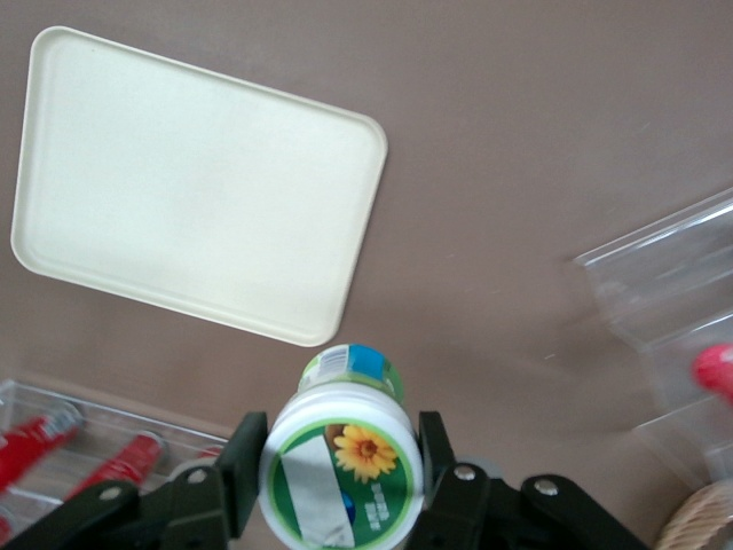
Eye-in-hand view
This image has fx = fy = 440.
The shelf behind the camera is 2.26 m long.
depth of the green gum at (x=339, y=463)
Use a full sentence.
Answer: Measured from the camera, the green gum at (x=339, y=463) is 13.8 cm away.
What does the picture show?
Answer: A robot gripper holds a white container with a green flower label above a brownish surface, with a cream tray and clear plastic bins around it.
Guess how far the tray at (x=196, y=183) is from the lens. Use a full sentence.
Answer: From the look of it, the tray at (x=196, y=183) is 49.0 cm from the camera.
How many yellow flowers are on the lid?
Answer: Just one
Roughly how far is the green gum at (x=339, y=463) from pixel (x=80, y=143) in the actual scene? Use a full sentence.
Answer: Pixel (x=80, y=143) lies at a distance from the green gum at (x=339, y=463) of about 50.4 cm.
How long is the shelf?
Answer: The shelf is 2.26 m long.
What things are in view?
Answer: A cream tray, a white container with a green label, black gripper fingers, clear plastic bins, red items and part of a woven basket.
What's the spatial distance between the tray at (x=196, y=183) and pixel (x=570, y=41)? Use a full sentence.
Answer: The Euclidean distance from the tray at (x=196, y=183) to pixel (x=570, y=41) measures 42.9 cm.
